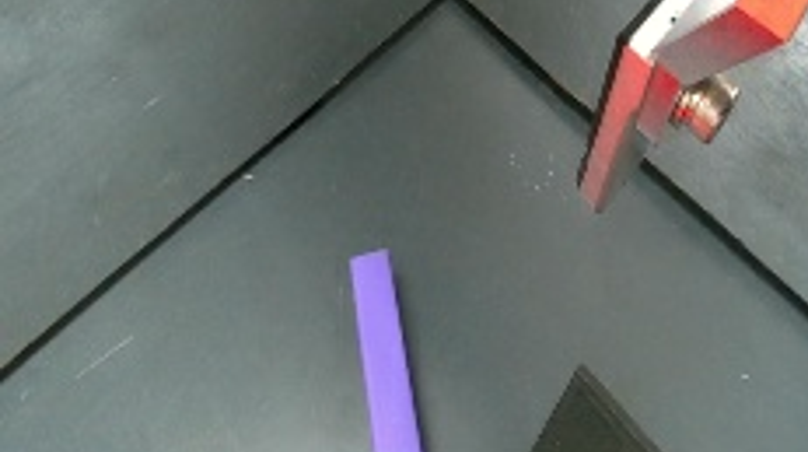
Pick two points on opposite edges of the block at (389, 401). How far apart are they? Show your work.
Physical span ≈ 1.9 cm
Edge pixels: (370, 404), (411, 398)
Apparent span = √((411 - 370)² + (404 - 398)²) = 41 px
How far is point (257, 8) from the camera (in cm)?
33.5
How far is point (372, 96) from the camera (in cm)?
37.0
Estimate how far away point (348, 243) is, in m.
0.319
